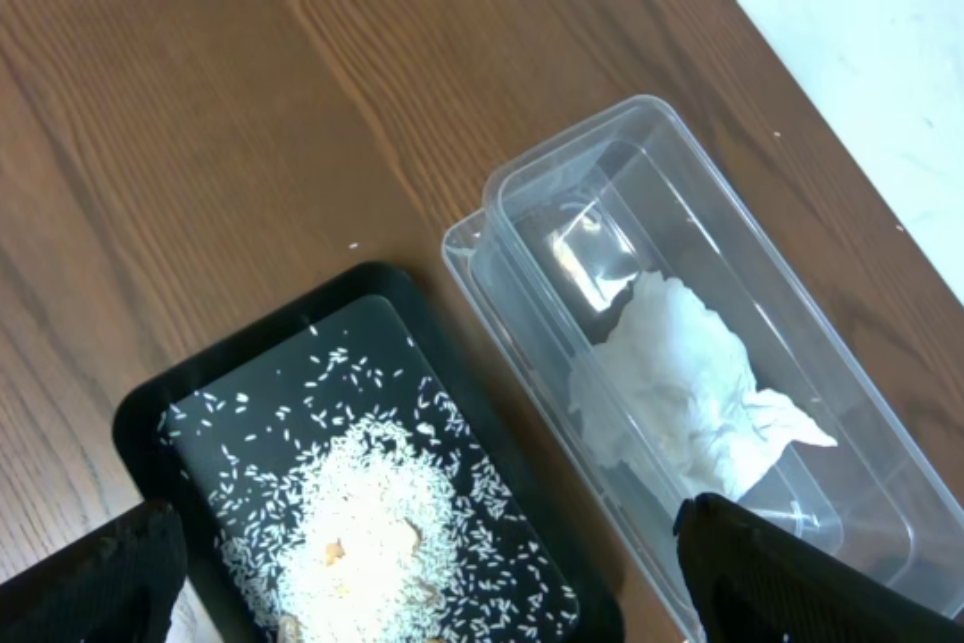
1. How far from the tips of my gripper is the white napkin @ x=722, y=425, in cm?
around 33.7 centimeters
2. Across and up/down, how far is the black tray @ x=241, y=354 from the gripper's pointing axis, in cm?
left 11.6 centimeters, down 10.5 centimeters
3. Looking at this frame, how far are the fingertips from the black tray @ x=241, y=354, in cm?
around 29.1 centimeters
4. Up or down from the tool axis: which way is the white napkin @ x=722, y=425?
down
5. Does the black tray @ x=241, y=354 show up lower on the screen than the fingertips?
no
